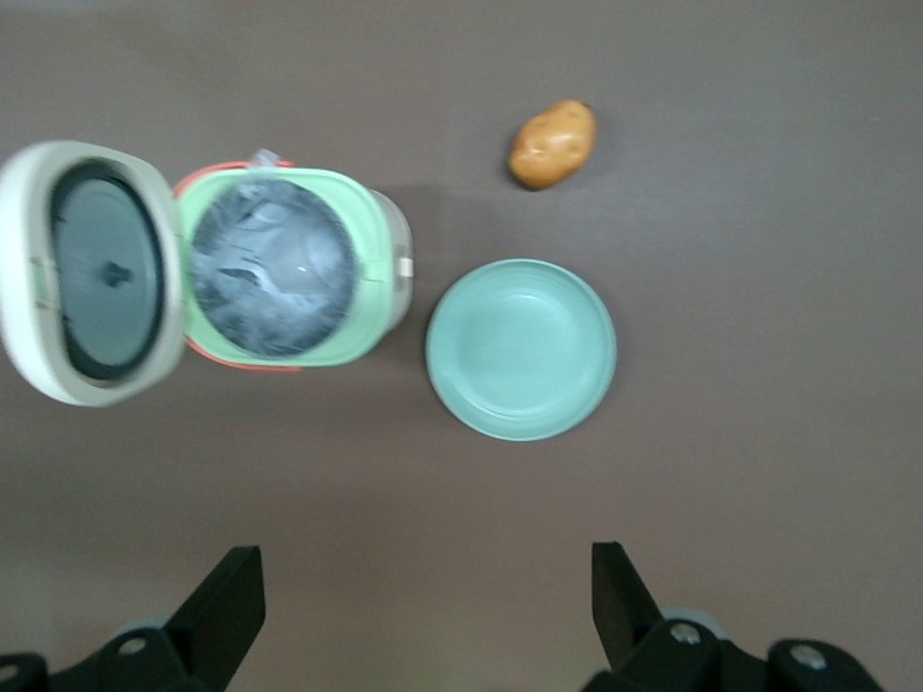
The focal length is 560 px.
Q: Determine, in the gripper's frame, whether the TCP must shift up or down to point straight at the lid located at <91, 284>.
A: The gripper should go up.
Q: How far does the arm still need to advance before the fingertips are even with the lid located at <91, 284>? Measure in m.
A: 0.229 metres or so.
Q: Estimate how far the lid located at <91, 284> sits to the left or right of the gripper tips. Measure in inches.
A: Probably 9.8 inches left.
